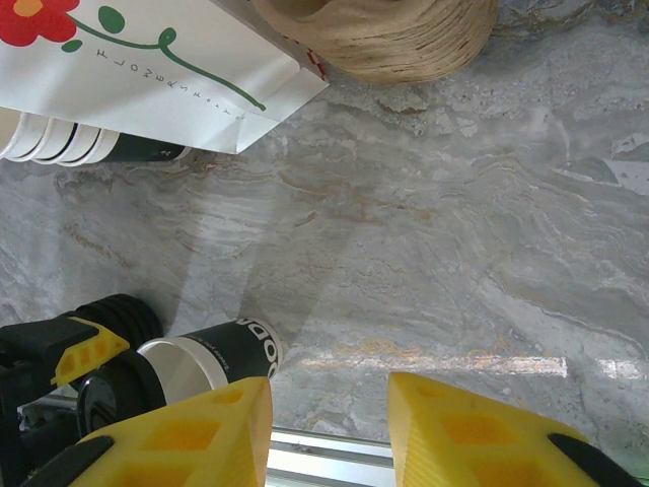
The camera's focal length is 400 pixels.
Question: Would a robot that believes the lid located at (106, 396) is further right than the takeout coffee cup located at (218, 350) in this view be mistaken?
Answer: yes

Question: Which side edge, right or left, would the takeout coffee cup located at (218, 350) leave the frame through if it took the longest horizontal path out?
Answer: right

